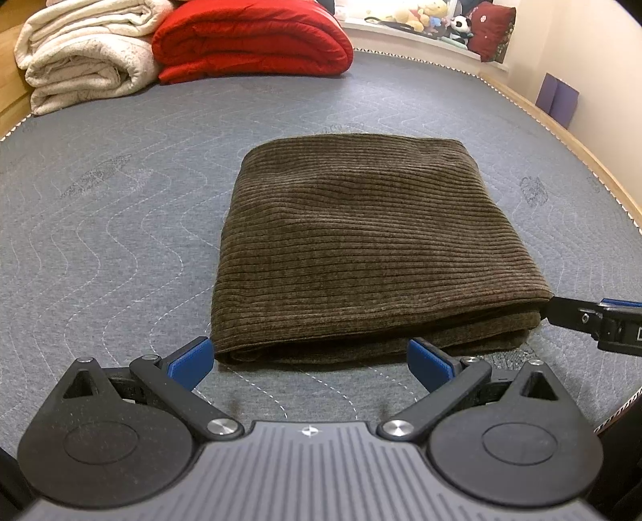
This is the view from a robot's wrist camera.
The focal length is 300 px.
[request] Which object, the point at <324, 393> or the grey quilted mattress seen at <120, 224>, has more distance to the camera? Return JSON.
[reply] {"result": "grey quilted mattress seen at <120, 224>"}
